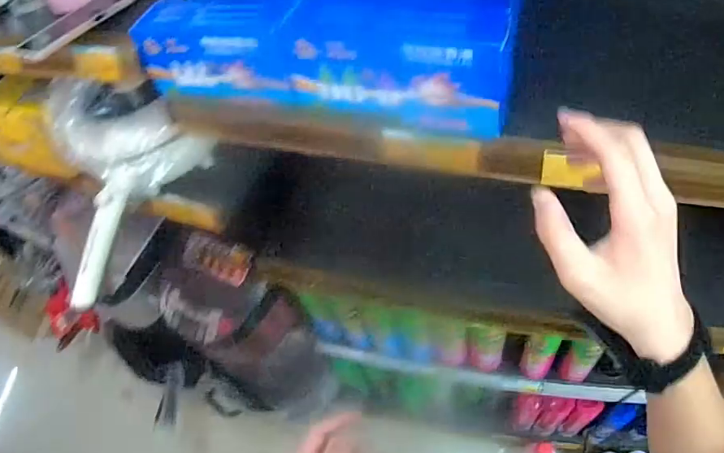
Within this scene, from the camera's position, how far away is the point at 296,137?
50.5 centimetres

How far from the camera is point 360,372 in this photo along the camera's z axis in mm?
1221

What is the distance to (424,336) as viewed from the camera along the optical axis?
94.9cm

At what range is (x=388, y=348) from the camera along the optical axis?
3.354 feet

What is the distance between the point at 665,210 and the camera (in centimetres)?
25.5

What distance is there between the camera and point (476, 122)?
407 millimetres

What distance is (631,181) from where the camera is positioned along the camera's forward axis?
246 mm

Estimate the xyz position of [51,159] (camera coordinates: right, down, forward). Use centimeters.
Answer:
(-46.4, -7.6, 63.3)

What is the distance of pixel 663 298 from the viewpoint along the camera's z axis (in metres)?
0.256

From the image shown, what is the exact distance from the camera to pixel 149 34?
1.492ft
